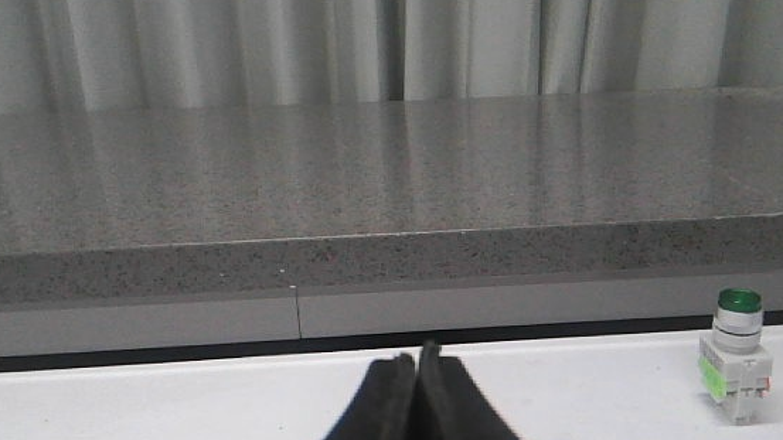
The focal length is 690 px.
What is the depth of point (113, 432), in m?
0.460
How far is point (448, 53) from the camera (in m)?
1.083
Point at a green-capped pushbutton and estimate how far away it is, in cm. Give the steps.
Location: (734, 377)
Edge pixels: (722, 290), (745, 422)
Size in the image = sqrt((745 - 722)^2 + (422 - 290)^2) = 134 px
Real size: about 8.4 cm
Depth = focal length * real size / size in the image = 690 * 8.4 / 134 = 43.3 cm
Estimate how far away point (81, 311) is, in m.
0.529
